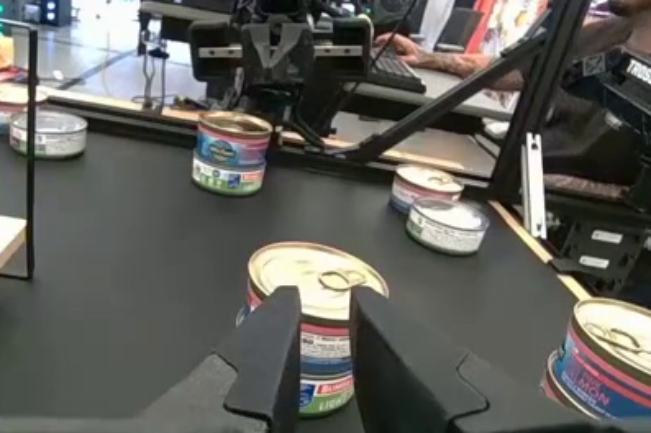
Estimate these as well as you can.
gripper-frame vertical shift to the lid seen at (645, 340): 11.3 centimeters down
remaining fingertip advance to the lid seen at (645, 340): 16.9 centimeters
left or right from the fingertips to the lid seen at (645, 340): Right
